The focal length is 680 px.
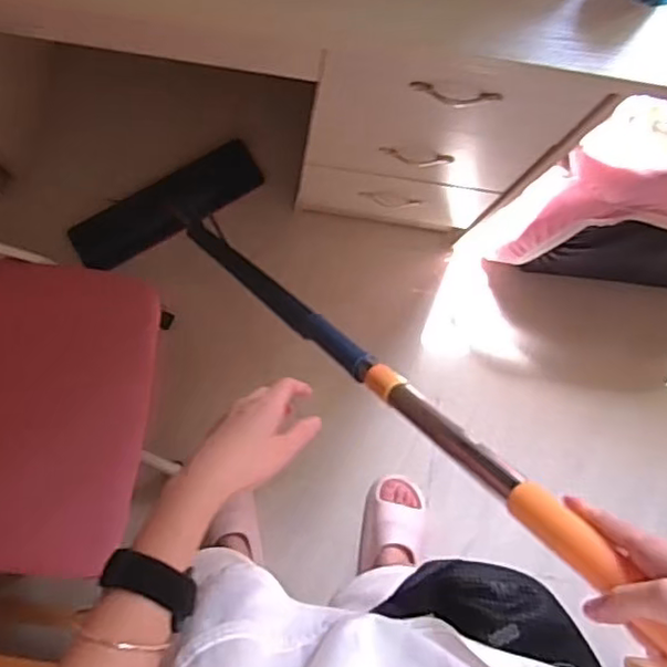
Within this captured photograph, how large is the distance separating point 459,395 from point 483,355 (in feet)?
0.324

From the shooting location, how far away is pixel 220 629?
0.448 metres

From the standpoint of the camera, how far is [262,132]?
1395mm

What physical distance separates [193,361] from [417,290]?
1.717ft

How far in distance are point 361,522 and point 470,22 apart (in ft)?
3.098

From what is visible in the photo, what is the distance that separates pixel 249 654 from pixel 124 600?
91 mm

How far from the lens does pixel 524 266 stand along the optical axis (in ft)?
4.523

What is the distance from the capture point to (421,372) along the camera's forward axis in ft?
4.675

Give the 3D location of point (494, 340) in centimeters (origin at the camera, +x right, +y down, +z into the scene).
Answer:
(32.4, 0.4, 145.7)

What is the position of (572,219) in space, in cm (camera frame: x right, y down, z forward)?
(39.3, -20.0, 117.2)

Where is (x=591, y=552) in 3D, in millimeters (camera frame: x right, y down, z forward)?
(154, 131, 449)

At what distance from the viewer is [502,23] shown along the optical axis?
77.0cm

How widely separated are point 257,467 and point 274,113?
3.475 feet

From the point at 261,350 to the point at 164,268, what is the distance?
0.284 metres

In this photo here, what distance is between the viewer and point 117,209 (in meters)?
1.397

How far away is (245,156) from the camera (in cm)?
141.0

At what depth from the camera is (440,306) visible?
1434mm

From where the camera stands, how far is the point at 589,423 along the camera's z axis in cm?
148.1
